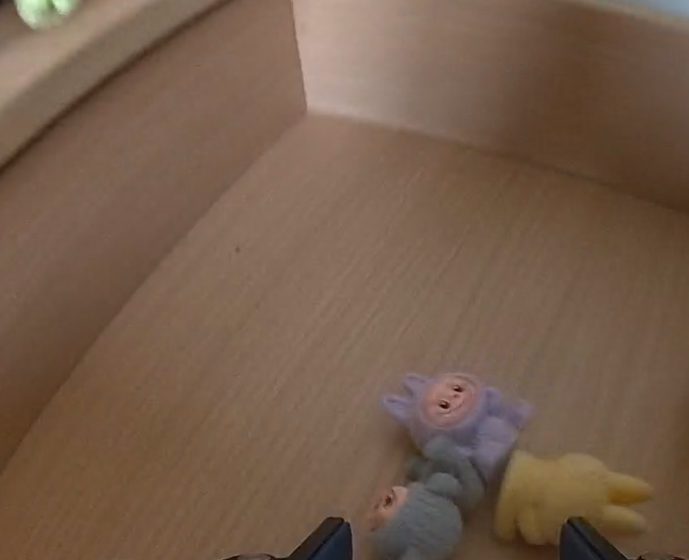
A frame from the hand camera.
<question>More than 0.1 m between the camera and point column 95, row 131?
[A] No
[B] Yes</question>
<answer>[B] Yes</answer>
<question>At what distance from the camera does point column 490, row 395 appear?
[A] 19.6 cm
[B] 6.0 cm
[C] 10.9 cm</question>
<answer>[A] 19.6 cm</answer>
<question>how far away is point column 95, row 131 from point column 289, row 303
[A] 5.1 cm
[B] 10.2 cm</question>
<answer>[B] 10.2 cm</answer>
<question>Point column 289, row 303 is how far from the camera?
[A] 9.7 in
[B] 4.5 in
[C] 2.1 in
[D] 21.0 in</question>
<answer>[A] 9.7 in</answer>
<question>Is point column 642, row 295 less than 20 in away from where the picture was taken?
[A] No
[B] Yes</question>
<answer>[B] Yes</answer>
